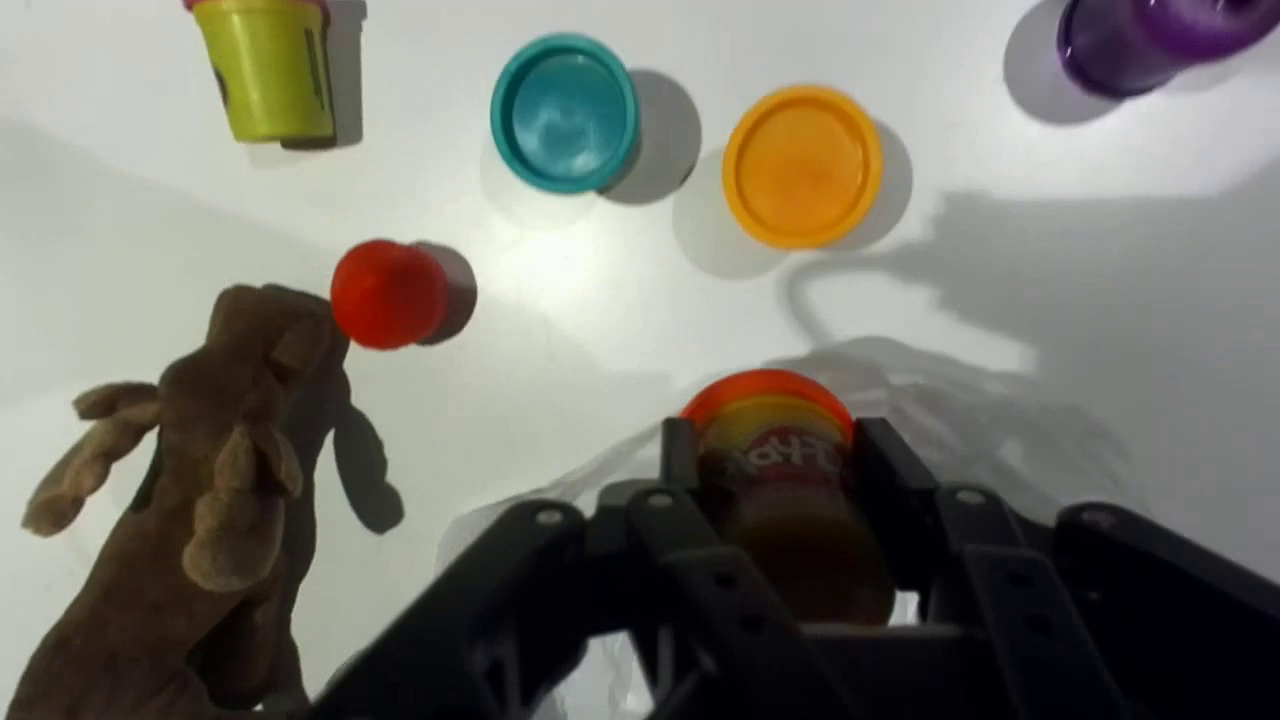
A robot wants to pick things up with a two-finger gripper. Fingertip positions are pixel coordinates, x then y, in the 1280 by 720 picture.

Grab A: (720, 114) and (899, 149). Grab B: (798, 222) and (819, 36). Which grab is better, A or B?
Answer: A

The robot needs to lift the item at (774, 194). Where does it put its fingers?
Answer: [[707, 130], [886, 225]]

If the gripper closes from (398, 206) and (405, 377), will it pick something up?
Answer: Yes

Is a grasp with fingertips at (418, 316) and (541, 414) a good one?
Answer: No

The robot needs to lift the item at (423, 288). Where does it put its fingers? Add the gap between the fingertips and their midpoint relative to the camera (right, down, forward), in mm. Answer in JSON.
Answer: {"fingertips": [[390, 216], [416, 367]], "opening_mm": 63, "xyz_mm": [-99, -30, 305]}

